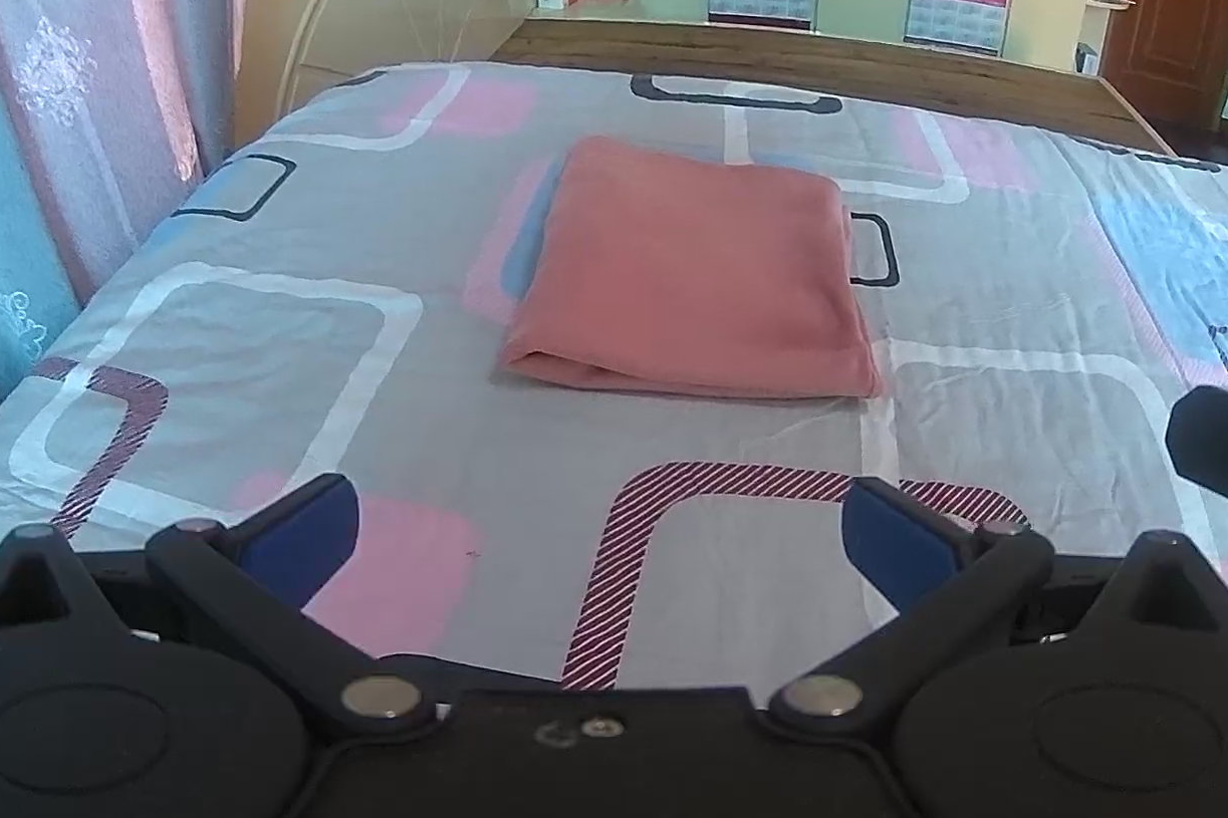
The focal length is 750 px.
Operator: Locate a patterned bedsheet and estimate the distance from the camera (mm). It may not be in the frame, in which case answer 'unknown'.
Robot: (239,348), 537 millimetres
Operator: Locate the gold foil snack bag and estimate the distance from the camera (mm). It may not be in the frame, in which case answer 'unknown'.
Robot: unknown
